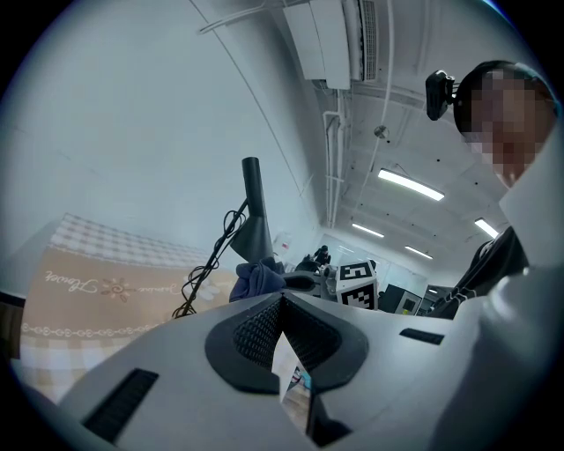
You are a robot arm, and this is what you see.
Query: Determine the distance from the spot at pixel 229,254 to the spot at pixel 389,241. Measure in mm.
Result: The spot at pixel 389,241 lies at a distance from the spot at pixel 229,254 of about 5937 millimetres.
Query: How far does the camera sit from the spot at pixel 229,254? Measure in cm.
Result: The spot at pixel 229,254 appears at a camera distance of 142.5 centimetres.
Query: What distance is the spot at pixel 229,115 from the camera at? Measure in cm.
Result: The spot at pixel 229,115 sits 84.3 centimetres from the camera.
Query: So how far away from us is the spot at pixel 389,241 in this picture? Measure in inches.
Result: In camera coordinates, the spot at pixel 389,241 has a depth of 179.5 inches.
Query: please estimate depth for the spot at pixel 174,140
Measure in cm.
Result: Measured from the camera, the spot at pixel 174,140 is 61.6 centimetres away.
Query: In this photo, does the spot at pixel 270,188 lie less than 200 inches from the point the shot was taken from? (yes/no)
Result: Yes.
